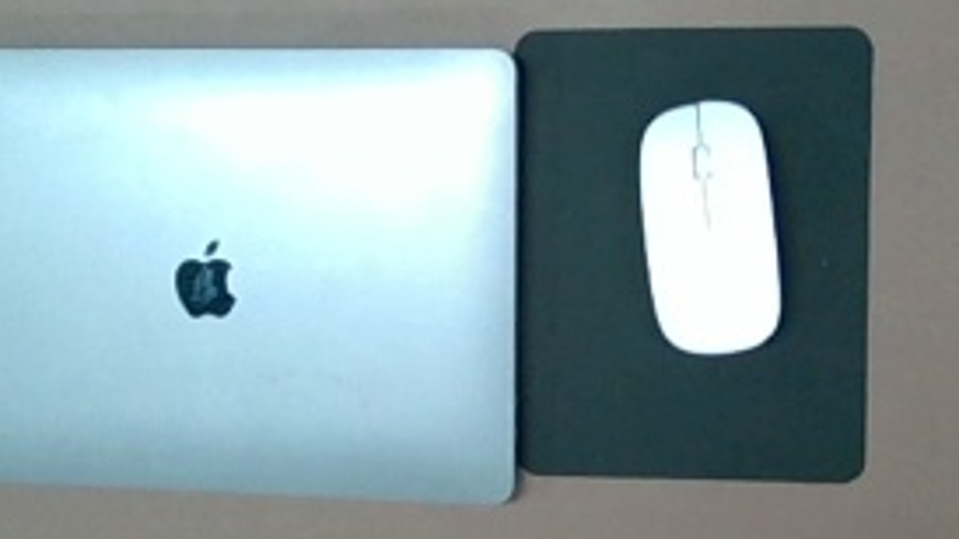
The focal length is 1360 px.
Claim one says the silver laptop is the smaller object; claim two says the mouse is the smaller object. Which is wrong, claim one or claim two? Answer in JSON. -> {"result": "claim one"}
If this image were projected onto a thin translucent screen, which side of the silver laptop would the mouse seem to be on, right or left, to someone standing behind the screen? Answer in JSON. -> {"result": "left"}
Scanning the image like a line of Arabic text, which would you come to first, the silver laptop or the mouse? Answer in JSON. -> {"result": "the mouse"}
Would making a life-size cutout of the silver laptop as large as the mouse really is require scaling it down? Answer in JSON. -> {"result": "yes"}
